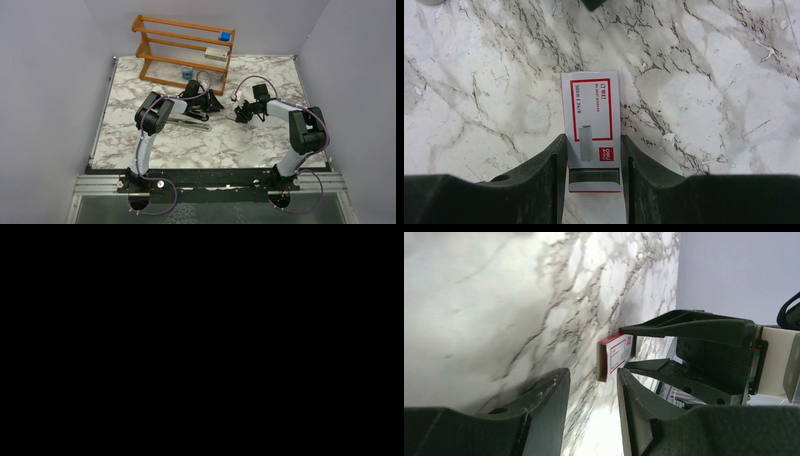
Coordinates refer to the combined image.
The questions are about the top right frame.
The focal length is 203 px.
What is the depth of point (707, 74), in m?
0.144
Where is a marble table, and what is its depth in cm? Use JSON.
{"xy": [707, 93], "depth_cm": 14.6}
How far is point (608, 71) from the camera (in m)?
0.146
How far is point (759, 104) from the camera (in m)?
0.145
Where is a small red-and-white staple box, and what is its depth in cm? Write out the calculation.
Position in the image: (590, 107)
Edge pixels: (591, 72), (596, 192)
Span in pixels = sqrt((596 - 591)^2 + (192 - 72)^2) = 120 px
Actual span ≈ 8.6 cm
Distance from the camera = focal length * actual span / span in pixels = 203 * 8.6 / 120 = 14.5 cm
